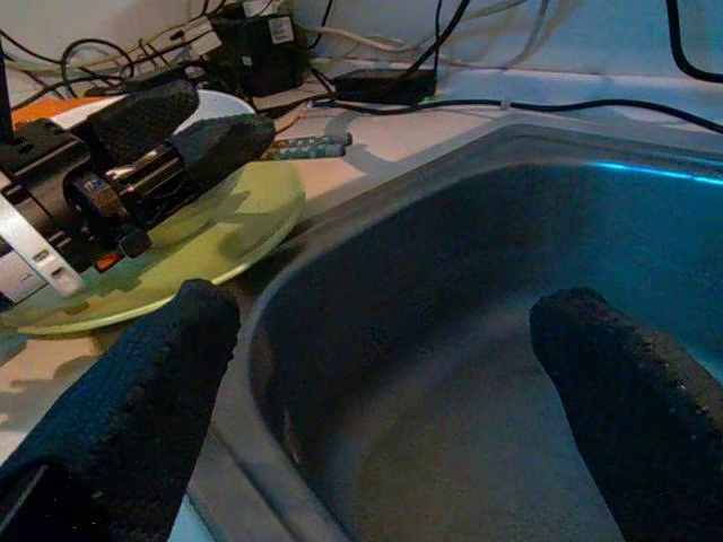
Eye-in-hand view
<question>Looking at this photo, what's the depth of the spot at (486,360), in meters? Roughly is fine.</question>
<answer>0.41 m.</answer>
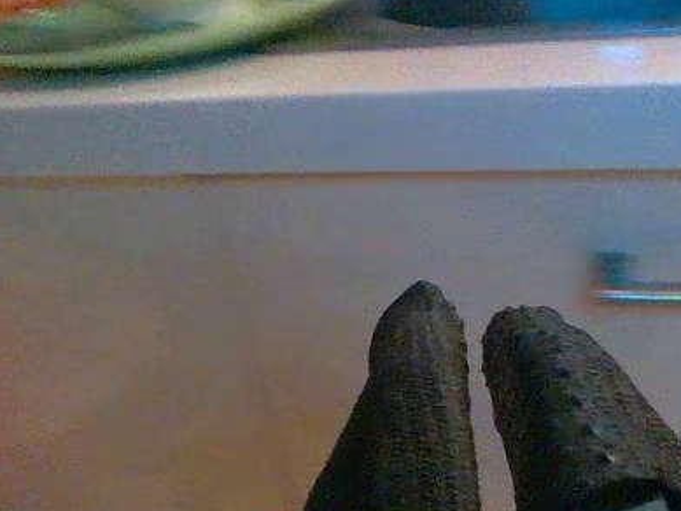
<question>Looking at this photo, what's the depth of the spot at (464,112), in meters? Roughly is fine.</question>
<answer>0.28 m.</answer>
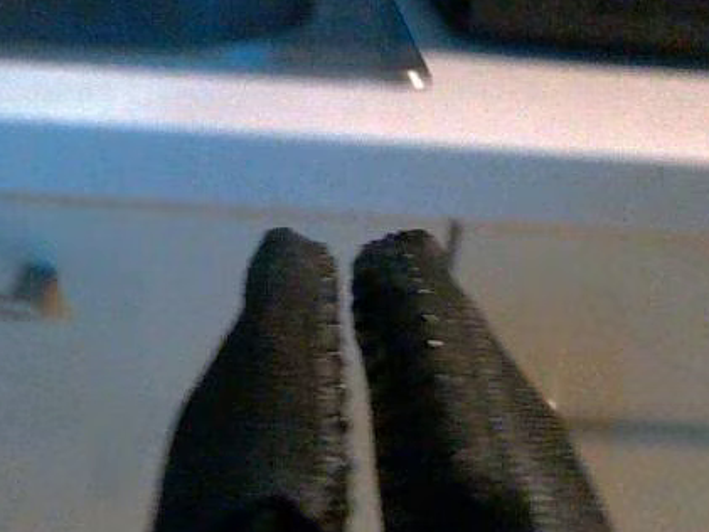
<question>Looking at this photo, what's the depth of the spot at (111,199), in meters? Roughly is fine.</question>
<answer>0.27 m.</answer>
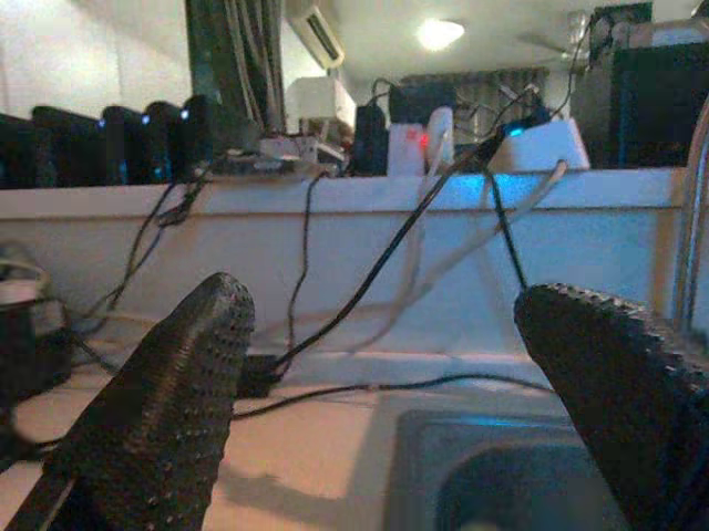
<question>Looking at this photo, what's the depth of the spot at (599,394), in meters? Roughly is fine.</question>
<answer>0.08 m.</answer>
